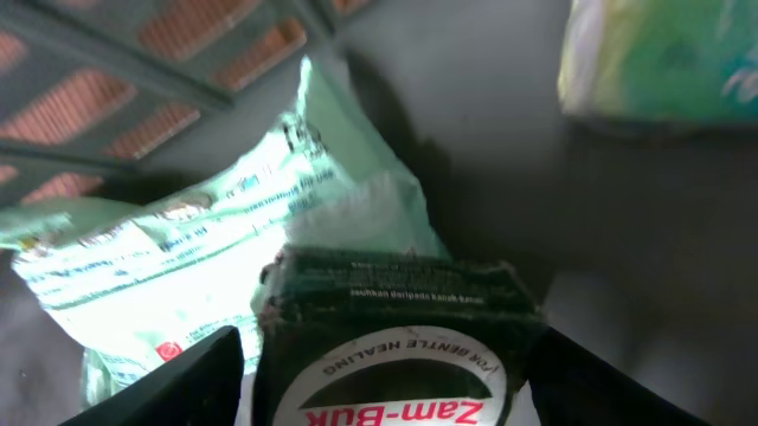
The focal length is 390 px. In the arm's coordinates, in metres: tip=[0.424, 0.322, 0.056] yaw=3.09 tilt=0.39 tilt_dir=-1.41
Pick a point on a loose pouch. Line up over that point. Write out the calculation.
Loose pouch: at (142, 259)
Spot straight below the gripper: (378, 349)
Error right in the image ≈ -0.057 m
Error up in the image ≈ 0.022 m
Image right, in the arm's axes = (cos(yaw), sin(yaw)) = (cos(3.09), sin(3.09)) = (-0.999, 0.052)
Image up, in the arm's axes = (-sin(yaw), cos(yaw)) = (-0.052, -0.999)
Move = error right × image right + error up × image up = -0.057 × (-0.999, 0.052) + 0.022 × (-0.052, -0.999) = (0.056, -0.025) m
Target = tip + move = (0.424, 0.322) + (0.056, -0.025) = (0.480, 0.297) m
Length of the move = √(0.056² + (-0.025)²) = 0.061 m
Lined up already (within 0.02 m)? 0.061 ≥ 0.02, so no
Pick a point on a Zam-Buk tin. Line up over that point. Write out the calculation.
Zam-Buk tin: at (390, 296)
Spot straight below the gripper: (378, 349)
Error right in the image ≈ 0.003 m
Error up in the image ≈ 0.019 m
Image right, in the arm's axes = (cos(yaw), sin(yaw)) = (cos(3.09), sin(3.09)) = (-0.999, 0.052)
Image up, in the arm's axes = (-sin(yaw), cos(yaw)) = (-0.052, -0.999)
Move = error right × image right + error up × image up = 0.003 × (-0.999, 0.052) + 0.019 × (-0.052, -0.999) = (-0.004, -0.019) m
Target = tip + move = (0.424, 0.322) + (-0.004, -0.019) = (0.420, 0.303) m
Length of the move = √((-0.004)² + (-0.019)²) = 0.019 m
Lined up already (within 0.02 m)? 0.019 < 0.02, so yes
